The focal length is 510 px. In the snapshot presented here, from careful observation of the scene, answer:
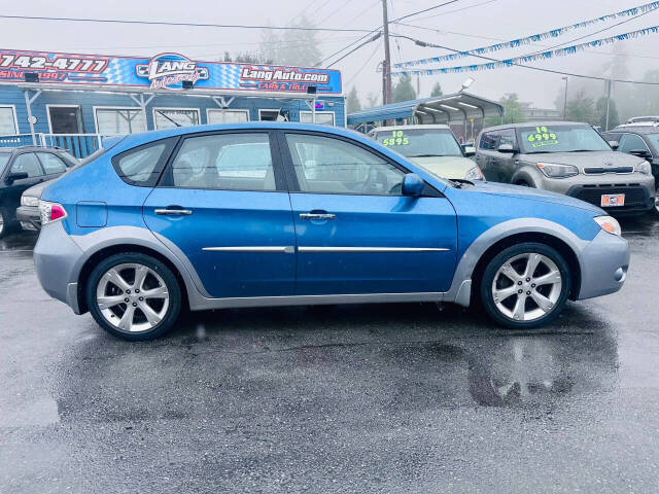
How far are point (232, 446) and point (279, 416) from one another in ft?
1.16

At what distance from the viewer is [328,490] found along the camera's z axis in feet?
7.39

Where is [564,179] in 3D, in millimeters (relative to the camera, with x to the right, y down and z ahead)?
(3389, -971, 7332)

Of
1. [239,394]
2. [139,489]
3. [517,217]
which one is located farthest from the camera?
[517,217]

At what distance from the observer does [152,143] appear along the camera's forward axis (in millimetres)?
3949

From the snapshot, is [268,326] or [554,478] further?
[268,326]

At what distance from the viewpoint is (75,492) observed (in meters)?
2.27

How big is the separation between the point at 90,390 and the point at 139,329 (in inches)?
29.8

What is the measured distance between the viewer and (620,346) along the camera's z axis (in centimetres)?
372

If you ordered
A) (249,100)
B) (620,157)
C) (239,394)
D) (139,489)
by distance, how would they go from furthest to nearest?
(249,100)
(620,157)
(239,394)
(139,489)

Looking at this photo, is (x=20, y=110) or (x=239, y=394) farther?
(x=20, y=110)

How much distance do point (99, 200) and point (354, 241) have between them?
1.93m

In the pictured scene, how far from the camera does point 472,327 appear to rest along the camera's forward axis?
13.5 feet

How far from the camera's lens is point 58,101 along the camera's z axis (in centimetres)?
1675

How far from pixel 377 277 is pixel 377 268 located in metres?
0.08

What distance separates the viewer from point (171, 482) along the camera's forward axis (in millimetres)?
2332

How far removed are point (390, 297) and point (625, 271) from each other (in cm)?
190

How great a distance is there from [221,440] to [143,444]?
1.32 feet

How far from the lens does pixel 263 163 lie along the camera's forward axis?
391cm

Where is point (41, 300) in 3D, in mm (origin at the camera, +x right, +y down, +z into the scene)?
(-2926, 539, 5176)

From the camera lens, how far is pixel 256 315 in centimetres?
455

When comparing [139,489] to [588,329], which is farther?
[588,329]

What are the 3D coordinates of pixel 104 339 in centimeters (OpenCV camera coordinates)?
(-180, 74, 407)
